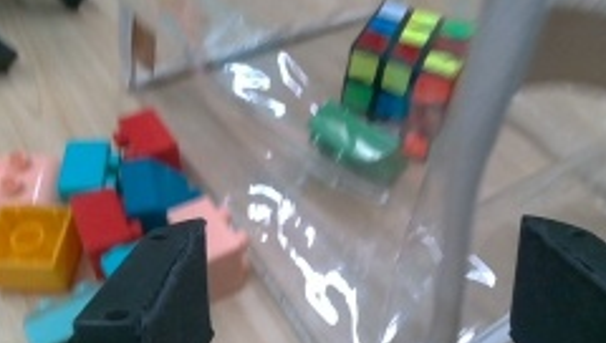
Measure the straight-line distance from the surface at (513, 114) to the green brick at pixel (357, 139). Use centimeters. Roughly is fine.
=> They're about 13 cm apart.
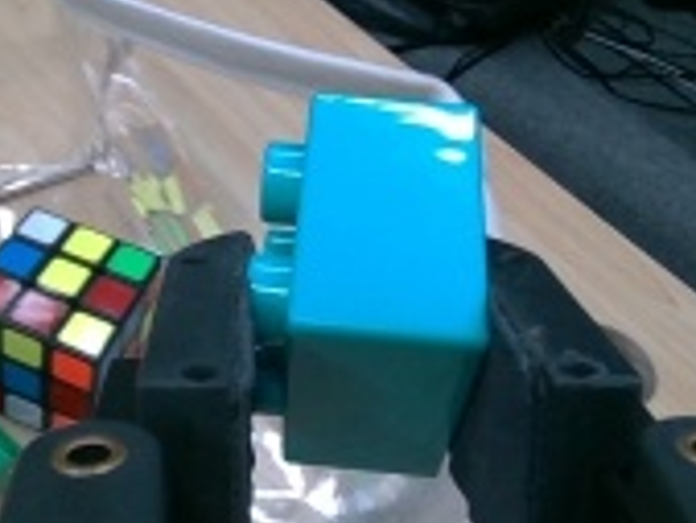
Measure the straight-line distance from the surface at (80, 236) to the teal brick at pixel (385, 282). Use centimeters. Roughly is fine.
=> They're about 26 cm apart.
